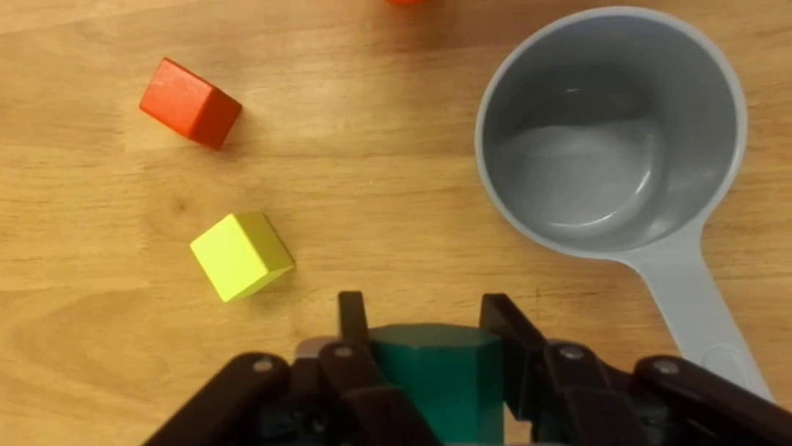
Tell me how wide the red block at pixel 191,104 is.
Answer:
~2.8 cm
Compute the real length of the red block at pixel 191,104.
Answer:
~4.4 cm
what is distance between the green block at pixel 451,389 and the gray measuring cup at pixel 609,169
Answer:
~15.7 cm
